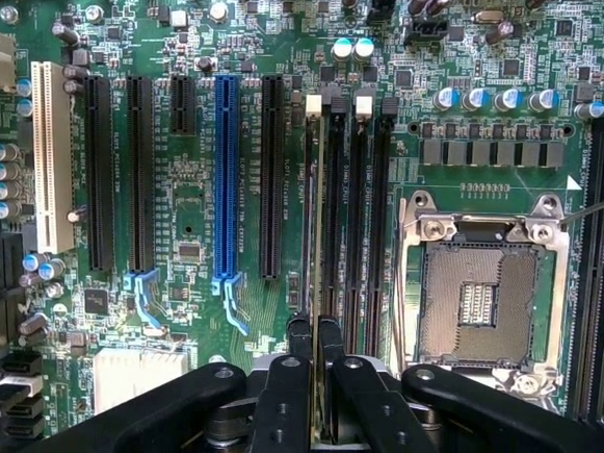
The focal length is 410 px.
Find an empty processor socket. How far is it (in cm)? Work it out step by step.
Location: (478, 286)
Endpoints: (475, 365), (484, 242)
Span in the image = √((484 − 475)² + (365 − 242)²) = 123 px
True span ≈ 5.8 cm
Depth = focal length × true span ÷ span in the image = 410 × 5.8 ÷ 123 = 19.3 cm
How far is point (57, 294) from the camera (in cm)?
20.2
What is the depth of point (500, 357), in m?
0.19
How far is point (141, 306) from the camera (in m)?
0.18
